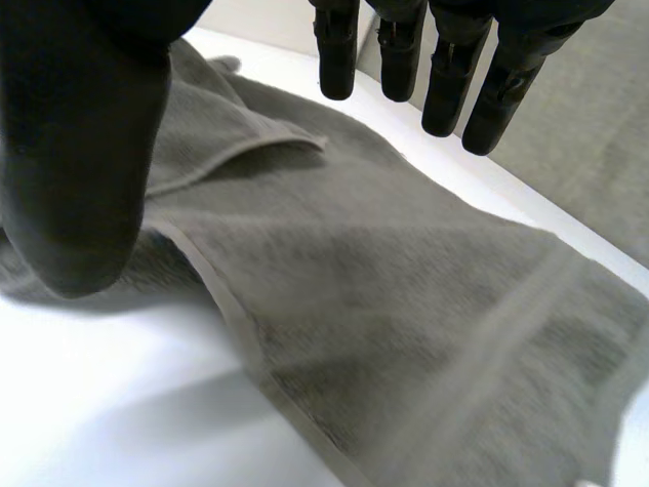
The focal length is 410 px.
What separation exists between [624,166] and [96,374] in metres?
0.723

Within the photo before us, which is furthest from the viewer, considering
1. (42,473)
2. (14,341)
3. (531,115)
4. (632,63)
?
(531,115)

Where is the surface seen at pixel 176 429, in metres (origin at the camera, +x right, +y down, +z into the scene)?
(-0.063, 0.079, 0.172)

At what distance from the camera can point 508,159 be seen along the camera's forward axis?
0.737 meters

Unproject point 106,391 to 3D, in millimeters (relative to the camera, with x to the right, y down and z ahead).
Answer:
(-95, 64, 174)

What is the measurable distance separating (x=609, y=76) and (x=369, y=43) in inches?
20.47

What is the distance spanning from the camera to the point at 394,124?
0.686m

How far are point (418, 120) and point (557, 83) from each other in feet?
0.769

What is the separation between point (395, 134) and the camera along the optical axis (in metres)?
0.639

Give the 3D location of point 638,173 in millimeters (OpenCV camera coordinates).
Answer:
(465, -103, 596)

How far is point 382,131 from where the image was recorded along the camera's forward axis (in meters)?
0.627

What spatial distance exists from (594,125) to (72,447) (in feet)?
2.474

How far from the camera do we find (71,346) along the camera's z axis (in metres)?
0.184

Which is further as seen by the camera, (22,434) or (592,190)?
(592,190)

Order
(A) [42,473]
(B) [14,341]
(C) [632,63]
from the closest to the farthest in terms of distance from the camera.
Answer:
(A) [42,473]
(B) [14,341]
(C) [632,63]

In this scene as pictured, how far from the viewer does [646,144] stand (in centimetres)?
58.5

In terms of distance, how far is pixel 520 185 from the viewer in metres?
0.694

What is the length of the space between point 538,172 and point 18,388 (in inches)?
29.69

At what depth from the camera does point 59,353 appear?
0.179 meters

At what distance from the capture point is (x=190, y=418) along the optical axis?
177 mm

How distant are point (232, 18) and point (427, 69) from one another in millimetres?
403

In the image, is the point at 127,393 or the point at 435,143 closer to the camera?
the point at 127,393
